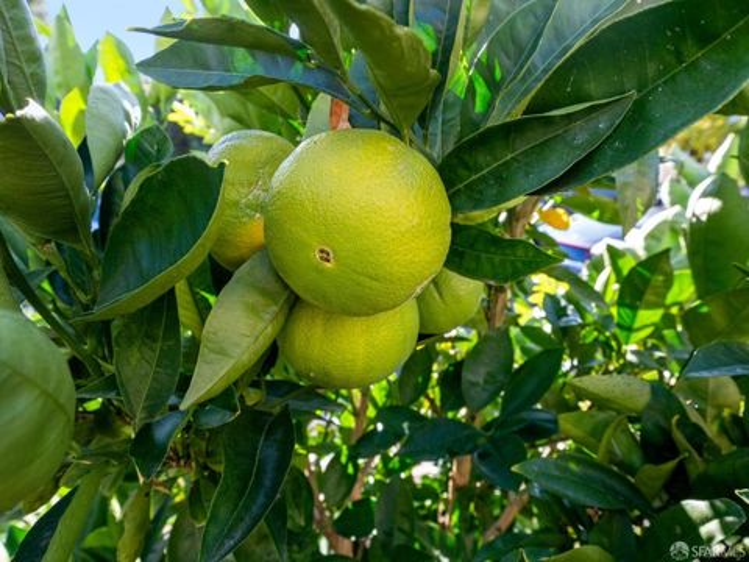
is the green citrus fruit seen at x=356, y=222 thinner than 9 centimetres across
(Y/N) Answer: Y.
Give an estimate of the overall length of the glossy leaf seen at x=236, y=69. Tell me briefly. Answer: 9.6 centimetres.
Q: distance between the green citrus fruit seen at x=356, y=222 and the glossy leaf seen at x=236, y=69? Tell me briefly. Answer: roughly 10.1 centimetres
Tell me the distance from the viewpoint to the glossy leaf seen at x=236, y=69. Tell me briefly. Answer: Depth: 46.8 centimetres.
